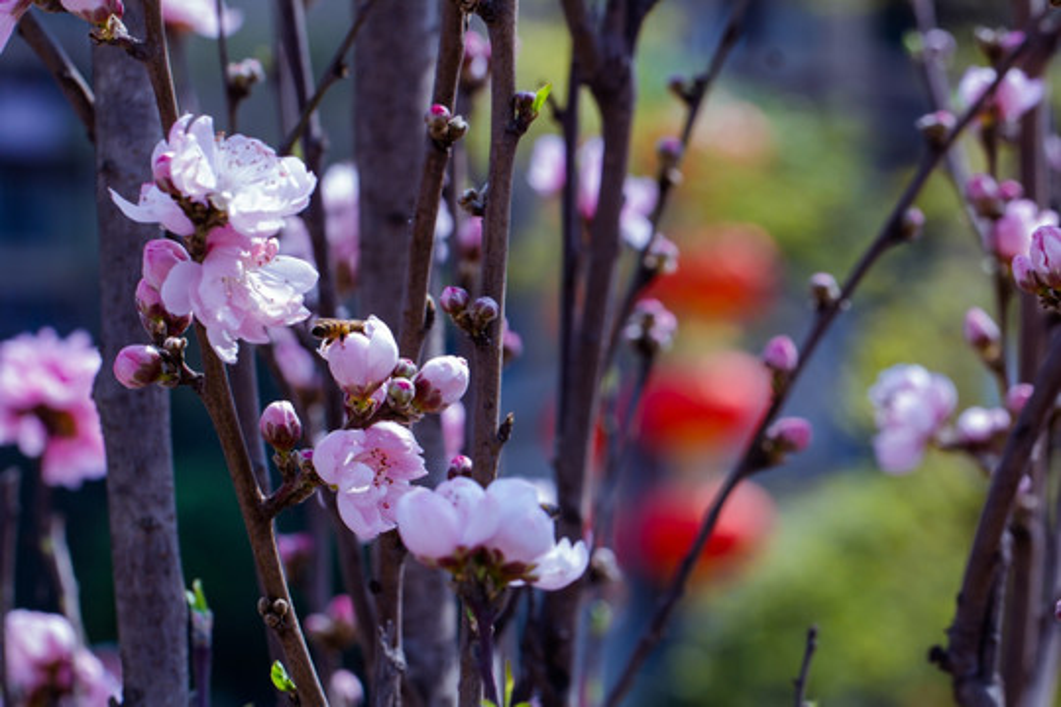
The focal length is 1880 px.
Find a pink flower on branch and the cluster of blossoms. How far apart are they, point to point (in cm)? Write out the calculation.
Pink flower on branch: pixel (488, 533), depth ≈ 36.9 cm
Cluster of blossoms: pixel (223, 234), depth ≈ 39.6 cm
Difference in the image plane ≈ 8.3 cm
Depth difference = 39.6 − 36.9 = 2.7 cm
Total distance = √(difference in the image plane² + depth difference²) = √(8.3² + 2.7²) = 8.7 cm
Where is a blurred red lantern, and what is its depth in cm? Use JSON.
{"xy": [680, 523], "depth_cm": 396.1}
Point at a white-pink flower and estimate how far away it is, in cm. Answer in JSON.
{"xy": [219, 181], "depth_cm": 38.9}
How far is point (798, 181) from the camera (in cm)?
447.6
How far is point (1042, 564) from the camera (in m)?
0.627
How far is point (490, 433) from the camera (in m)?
0.426
